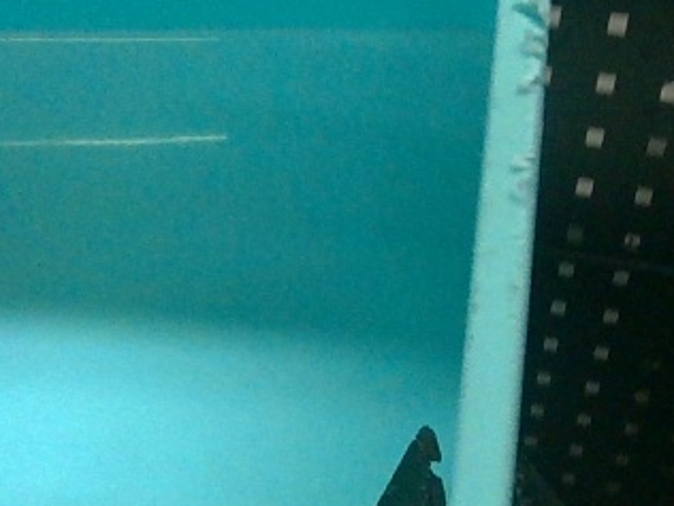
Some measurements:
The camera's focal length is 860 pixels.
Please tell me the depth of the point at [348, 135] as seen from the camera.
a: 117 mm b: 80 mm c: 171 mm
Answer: c
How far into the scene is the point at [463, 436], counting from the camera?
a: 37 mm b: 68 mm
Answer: b
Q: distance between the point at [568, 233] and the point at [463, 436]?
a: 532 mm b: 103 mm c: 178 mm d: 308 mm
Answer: a
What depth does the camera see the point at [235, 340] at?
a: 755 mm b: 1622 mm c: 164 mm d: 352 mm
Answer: c
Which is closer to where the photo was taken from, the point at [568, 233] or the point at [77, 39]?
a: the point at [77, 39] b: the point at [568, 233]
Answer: a
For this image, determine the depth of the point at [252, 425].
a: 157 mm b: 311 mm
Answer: a
